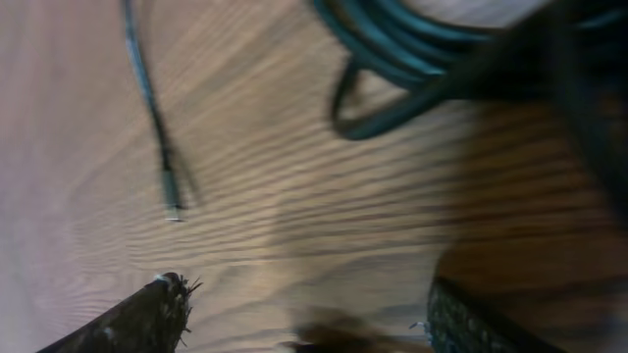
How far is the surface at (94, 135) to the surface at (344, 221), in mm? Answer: 228
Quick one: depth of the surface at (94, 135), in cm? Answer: 24.6
